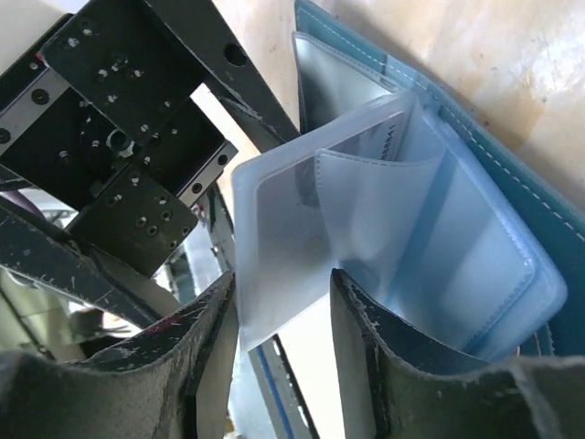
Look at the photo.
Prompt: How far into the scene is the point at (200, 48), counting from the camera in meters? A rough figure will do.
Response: 0.15

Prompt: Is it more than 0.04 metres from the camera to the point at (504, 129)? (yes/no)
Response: Yes.

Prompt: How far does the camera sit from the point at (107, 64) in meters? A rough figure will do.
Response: 0.15

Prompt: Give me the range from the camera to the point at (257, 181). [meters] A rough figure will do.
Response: 0.10

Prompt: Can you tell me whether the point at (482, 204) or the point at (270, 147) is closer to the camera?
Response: point at (482, 204)

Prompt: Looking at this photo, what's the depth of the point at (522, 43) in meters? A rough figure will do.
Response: 0.09

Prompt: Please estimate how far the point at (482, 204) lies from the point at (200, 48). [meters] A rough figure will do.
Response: 0.11

